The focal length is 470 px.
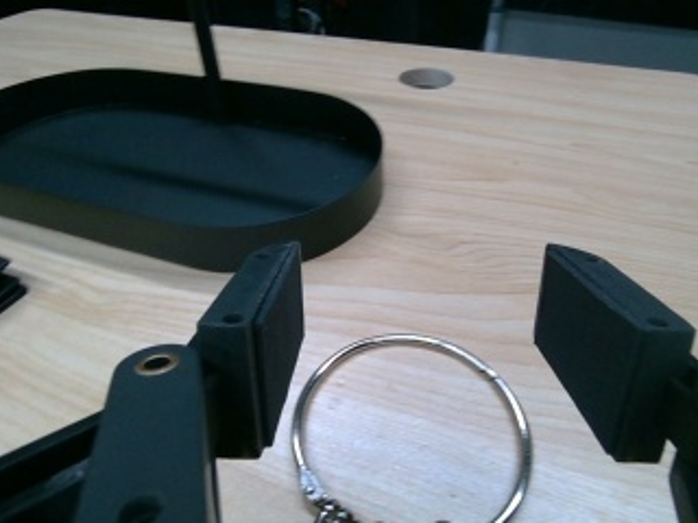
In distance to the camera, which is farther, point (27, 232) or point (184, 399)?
point (27, 232)

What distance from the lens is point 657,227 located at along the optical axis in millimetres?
253

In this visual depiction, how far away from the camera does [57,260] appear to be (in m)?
0.258

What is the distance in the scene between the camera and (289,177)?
0.995 ft

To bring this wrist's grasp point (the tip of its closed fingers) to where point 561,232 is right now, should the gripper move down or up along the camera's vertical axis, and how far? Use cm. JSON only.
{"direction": "up", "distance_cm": 2.5}

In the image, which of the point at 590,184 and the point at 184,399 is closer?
the point at 184,399

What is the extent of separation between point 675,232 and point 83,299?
309 mm

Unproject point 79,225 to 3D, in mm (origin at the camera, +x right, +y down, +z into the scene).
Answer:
(-143, -19, 261)

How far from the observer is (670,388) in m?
0.070

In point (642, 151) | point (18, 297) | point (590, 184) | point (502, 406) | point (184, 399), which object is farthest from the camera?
point (642, 151)

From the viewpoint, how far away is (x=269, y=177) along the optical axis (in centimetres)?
30.5

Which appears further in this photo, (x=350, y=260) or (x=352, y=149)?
(x=352, y=149)

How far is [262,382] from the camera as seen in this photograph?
0.250ft

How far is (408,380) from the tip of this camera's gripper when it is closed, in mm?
88

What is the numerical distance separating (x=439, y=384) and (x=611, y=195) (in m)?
0.178

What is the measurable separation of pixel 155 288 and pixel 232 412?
0.587 ft

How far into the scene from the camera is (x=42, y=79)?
369mm

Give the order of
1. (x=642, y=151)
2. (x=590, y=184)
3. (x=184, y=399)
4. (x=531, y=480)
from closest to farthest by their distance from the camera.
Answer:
(x=184, y=399), (x=531, y=480), (x=590, y=184), (x=642, y=151)

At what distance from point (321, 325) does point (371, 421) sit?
2.07 inches

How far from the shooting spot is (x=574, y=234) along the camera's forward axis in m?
0.252

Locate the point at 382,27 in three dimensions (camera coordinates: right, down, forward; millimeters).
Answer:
(122, -833, 1673)

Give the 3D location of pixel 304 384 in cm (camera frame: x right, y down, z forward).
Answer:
(-1.8, 4.9, 19.1)

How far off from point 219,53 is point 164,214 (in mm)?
274

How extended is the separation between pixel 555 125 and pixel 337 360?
26.4 cm

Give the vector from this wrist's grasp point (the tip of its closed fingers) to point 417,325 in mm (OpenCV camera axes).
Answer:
(15, 20, 99)

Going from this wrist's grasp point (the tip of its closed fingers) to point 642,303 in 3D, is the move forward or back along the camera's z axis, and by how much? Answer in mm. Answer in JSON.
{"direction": "back", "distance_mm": 35}

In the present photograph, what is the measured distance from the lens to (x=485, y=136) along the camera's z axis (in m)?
0.339
